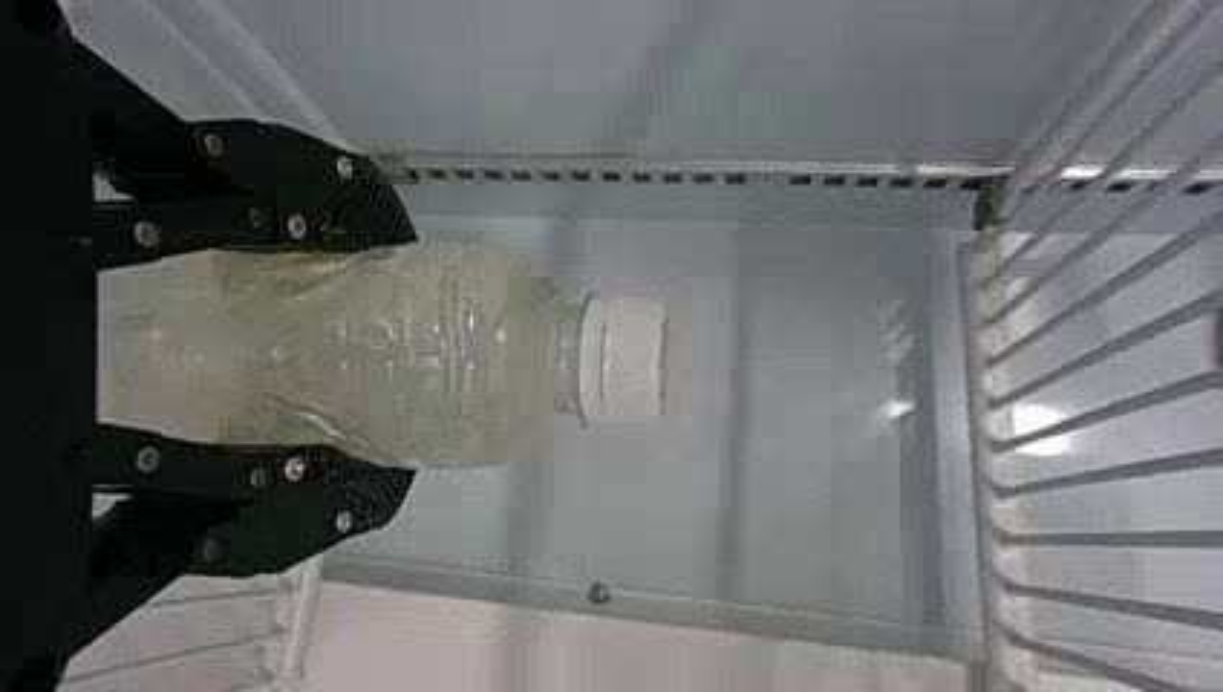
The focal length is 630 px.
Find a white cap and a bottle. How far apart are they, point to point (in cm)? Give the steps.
White cap: at (627, 315), depth ≈ 13.9 cm
Bottle: at (405, 353), depth ≈ 13.3 cm
Offset across the image ≈ 4.8 cm
Depth offset = 13.9 - 13.3 = 0.6 cm
Straight-line distance = sqrt(offset across the image^2 + depth offset^2) = sqrt(4.8^2 + 0.6^2) = 4.8 cm
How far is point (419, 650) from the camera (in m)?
0.261
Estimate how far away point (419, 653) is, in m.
0.260
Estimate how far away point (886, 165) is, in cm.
26.1
